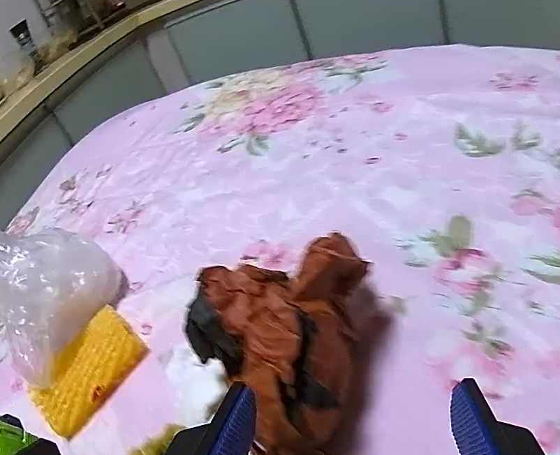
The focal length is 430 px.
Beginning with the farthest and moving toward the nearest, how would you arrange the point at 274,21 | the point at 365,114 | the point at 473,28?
the point at 274,21 → the point at 473,28 → the point at 365,114

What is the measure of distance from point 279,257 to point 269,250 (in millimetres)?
11

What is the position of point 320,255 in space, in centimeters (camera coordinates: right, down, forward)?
(1.5, 1.0, 15.4)

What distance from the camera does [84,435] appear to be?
8.04 inches

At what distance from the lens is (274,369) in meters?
0.13

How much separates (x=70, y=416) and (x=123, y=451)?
43 mm

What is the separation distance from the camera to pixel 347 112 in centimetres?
34.6

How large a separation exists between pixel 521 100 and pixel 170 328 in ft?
0.98

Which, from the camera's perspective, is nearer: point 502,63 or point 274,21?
point 502,63

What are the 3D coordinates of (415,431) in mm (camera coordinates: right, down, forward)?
(51, 78, 146)

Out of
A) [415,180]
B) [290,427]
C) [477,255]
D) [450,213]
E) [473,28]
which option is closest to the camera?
[290,427]

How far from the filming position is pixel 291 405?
13.0 centimetres

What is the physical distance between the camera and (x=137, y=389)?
0.708 feet

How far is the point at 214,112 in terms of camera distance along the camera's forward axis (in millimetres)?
435

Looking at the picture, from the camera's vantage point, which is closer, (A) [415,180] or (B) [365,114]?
(A) [415,180]

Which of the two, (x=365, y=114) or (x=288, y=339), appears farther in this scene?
(x=365, y=114)

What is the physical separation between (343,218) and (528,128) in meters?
0.15

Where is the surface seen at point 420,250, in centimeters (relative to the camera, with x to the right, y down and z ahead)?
(7.2, 1.1, 21.4)

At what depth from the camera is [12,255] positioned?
0.704 feet

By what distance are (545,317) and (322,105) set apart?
0.881 ft

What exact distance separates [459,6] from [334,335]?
1060mm

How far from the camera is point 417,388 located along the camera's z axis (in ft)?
0.52

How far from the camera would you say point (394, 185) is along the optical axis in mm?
260
